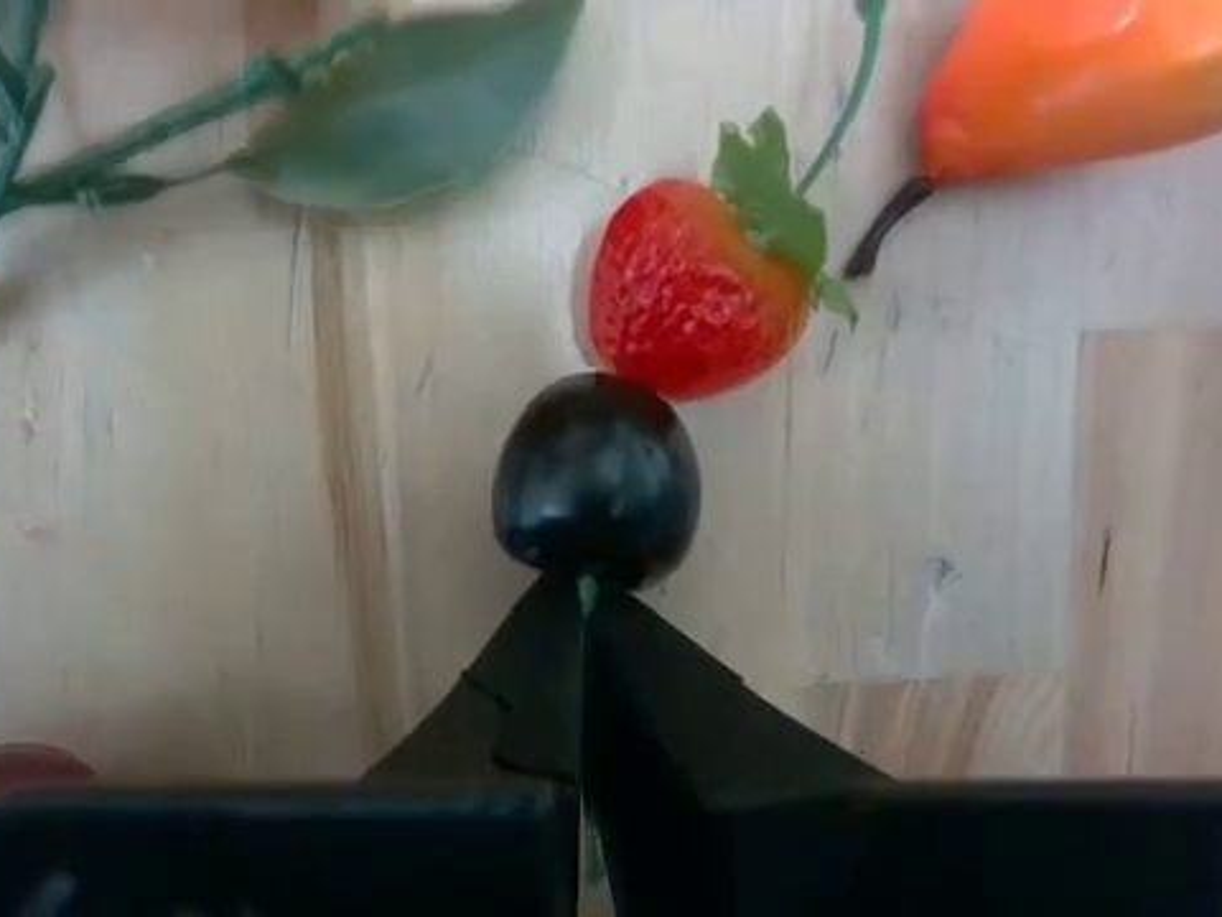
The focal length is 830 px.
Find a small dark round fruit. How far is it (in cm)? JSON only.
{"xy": [599, 485], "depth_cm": 9.2}
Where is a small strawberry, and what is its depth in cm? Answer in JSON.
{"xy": [711, 281], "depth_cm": 9.3}
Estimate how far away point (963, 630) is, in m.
0.114
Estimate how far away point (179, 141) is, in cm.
9.9
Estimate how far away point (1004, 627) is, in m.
0.114
